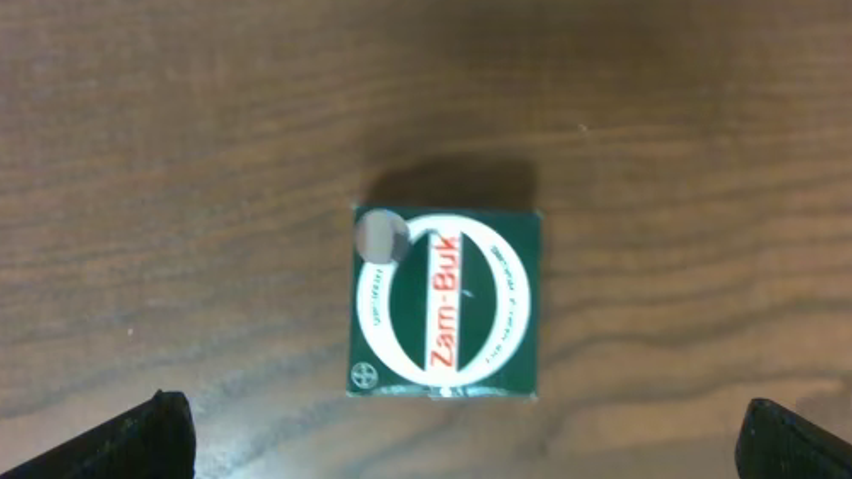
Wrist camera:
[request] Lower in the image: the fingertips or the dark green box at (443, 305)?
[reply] the fingertips
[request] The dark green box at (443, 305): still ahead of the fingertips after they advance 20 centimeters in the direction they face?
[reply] no
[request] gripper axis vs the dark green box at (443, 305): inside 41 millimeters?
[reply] yes
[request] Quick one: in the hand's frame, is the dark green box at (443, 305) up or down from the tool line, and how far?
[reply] down: 2.3 centimeters
